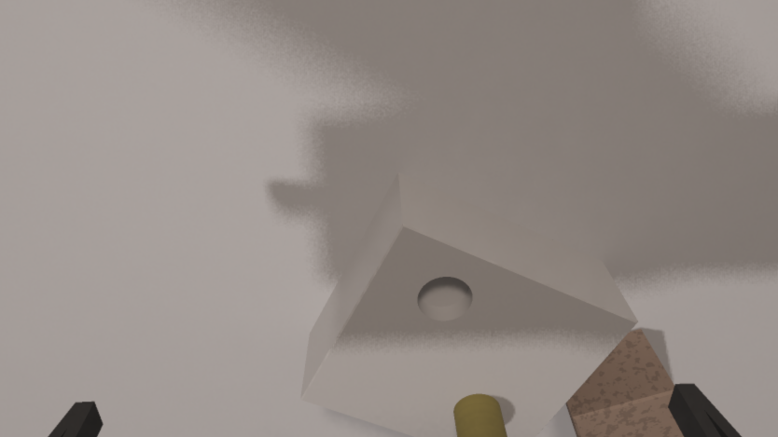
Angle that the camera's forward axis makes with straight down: 30 deg
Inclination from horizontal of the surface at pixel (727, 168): 0 deg
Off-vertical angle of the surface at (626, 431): 90 deg
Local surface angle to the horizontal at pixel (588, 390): 90 deg
